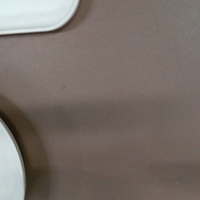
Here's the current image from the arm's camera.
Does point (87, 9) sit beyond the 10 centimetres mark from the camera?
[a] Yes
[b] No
[a] Yes
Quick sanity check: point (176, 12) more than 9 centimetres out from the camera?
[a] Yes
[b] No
[a] Yes
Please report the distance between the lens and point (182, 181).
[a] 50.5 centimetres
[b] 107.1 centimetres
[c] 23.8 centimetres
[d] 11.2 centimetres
[c] 23.8 centimetres
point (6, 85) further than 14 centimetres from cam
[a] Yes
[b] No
[a] Yes
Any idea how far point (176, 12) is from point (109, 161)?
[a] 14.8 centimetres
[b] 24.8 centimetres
[a] 14.8 centimetres
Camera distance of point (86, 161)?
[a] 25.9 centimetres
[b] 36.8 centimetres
[a] 25.9 centimetres
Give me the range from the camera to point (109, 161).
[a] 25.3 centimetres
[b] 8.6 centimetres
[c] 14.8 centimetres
[a] 25.3 centimetres
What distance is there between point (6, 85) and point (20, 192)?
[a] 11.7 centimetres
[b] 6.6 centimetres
[a] 11.7 centimetres
